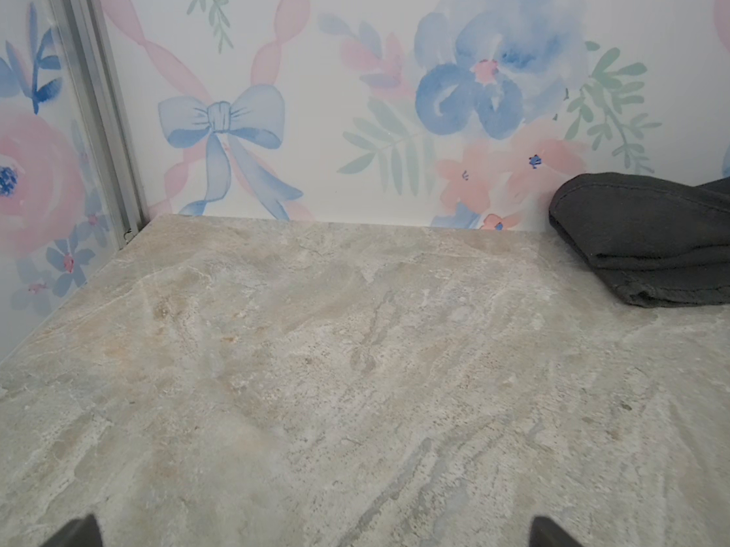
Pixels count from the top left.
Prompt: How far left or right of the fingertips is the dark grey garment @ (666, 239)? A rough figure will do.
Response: From here, 296 millimeters right.

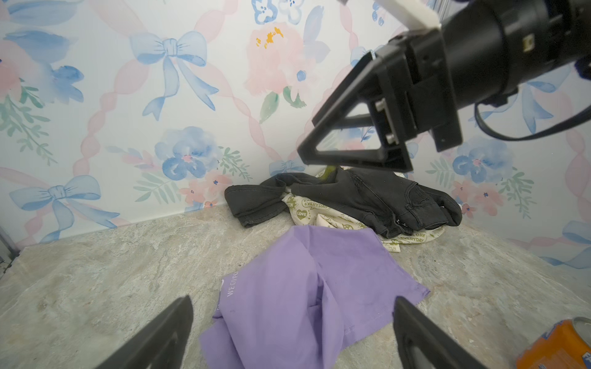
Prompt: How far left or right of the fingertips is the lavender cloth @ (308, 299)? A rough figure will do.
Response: From here, 31 millimeters right.

